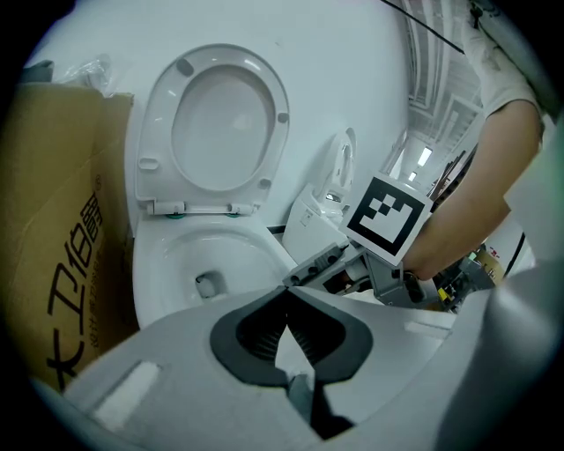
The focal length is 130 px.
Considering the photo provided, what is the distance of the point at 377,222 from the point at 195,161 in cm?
34.9

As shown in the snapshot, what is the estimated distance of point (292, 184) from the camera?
881 millimetres

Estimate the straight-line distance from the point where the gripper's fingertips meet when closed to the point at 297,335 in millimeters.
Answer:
43

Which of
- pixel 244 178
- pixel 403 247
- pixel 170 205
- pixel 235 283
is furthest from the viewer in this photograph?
pixel 235 283

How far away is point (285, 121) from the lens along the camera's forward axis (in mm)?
326

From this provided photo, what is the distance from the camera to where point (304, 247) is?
3.026ft

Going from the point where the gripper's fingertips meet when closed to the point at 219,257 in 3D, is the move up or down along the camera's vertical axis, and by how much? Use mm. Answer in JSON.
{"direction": "down", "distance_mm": 61}

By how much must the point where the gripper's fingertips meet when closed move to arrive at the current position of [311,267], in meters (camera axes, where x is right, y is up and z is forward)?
(0.031, -0.009, 0.067)

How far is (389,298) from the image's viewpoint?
10.3 centimetres

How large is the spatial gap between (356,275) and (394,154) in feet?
10.534

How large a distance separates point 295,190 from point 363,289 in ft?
2.841

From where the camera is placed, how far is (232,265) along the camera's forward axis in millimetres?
420

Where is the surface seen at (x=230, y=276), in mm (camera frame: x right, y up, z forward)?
(-180, -181, 415)

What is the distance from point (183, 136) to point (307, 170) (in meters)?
0.801

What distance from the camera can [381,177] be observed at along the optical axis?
0.298 feet

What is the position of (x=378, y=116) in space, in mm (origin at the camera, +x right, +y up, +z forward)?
(986, 1105, 979)

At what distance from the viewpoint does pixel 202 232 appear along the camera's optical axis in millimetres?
336

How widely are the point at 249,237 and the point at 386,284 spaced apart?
37.0 cm

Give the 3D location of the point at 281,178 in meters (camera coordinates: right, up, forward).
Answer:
(-0.012, 0.273, 0.789)

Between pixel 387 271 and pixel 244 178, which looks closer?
pixel 387 271

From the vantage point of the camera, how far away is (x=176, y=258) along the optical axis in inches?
11.31

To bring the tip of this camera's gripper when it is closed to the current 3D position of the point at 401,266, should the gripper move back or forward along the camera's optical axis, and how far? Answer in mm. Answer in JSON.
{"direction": "back", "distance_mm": 23}

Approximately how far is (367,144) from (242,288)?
1672 millimetres

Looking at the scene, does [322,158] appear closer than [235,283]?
No

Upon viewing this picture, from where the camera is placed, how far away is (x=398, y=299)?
0.101 m

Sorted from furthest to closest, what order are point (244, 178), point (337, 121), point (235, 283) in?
point (337, 121) > point (235, 283) > point (244, 178)

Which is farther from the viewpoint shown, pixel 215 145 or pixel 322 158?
pixel 322 158
